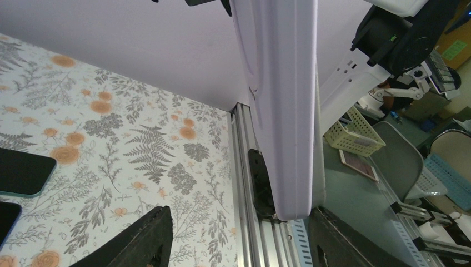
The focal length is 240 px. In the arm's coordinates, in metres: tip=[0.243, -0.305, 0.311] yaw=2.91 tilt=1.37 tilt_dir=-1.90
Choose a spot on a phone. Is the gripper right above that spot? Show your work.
Phone: at (26, 169)
Where the gripper would land: (241, 219)
Error right in the image ≈ -0.216 m
Error up in the image ≈ 0.189 m
Image right, in the arm's axes = (cos(yaw), sin(yaw)) = (cos(2.91), sin(2.91)) = (-0.973, 0.230)
Image up, in the arm's axes = (-sin(yaw), cos(yaw)) = (-0.230, -0.973)
Move = error right × image right + error up × image up = -0.216 × (-0.973, 0.230) + 0.189 × (-0.230, -0.973) = (0.167, -0.234) m
New position = tip + move = (0.243, -0.305) + (0.167, -0.234) = (0.410, -0.539) m
Distance to move = √(0.167² + (-0.234)²) = 0.287 m
Lined up (within 0.02 m)? 0.287 ≥ 0.02, so no
